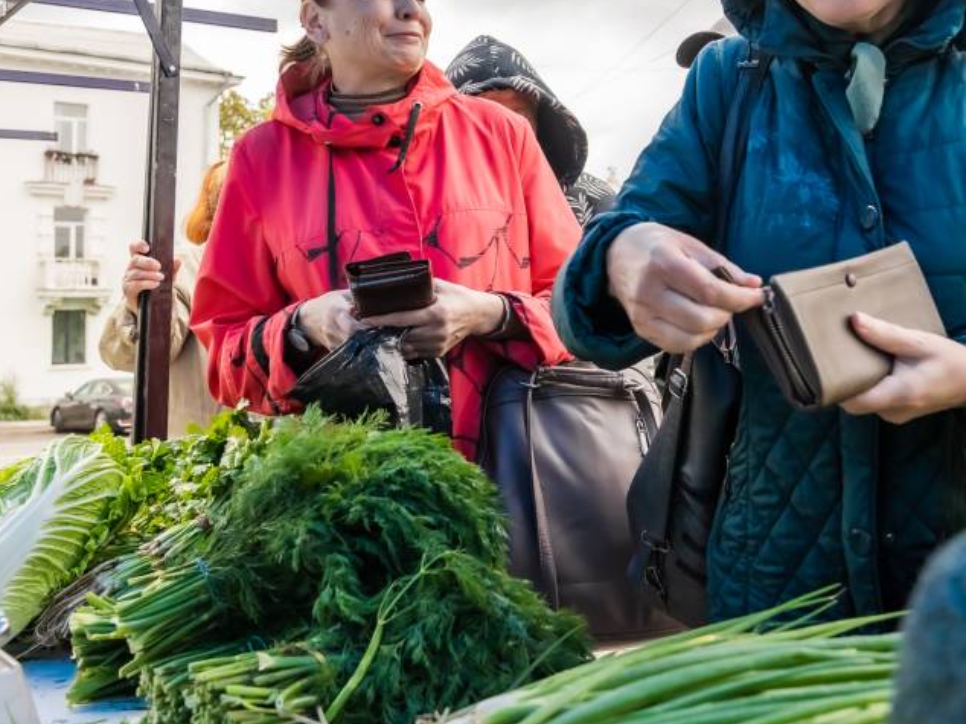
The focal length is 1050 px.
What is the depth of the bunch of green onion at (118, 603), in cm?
178.6
